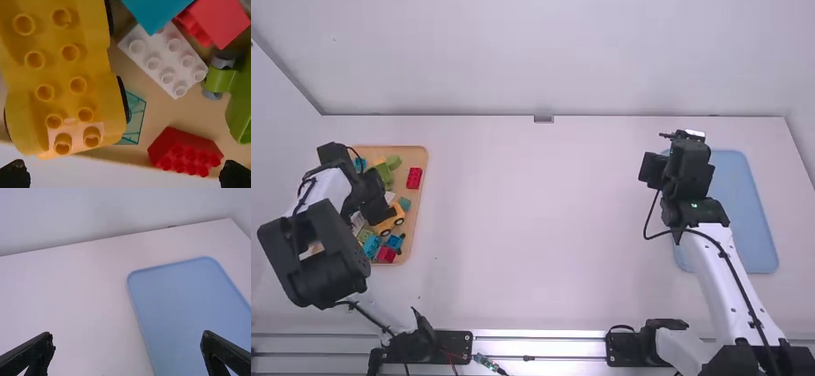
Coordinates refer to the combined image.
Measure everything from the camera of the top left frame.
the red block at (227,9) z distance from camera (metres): 0.104
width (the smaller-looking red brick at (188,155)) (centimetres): 3.7
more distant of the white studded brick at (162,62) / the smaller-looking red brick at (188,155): smaller-looking red brick
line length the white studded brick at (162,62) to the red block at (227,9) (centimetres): 4.7
